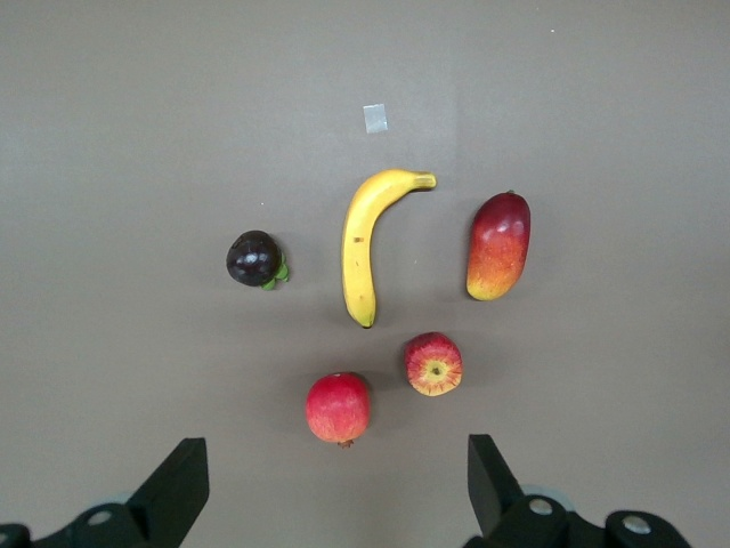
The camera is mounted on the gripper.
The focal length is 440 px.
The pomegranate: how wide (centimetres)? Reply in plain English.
Width-wise, the pomegranate comes in at 7.1 cm.
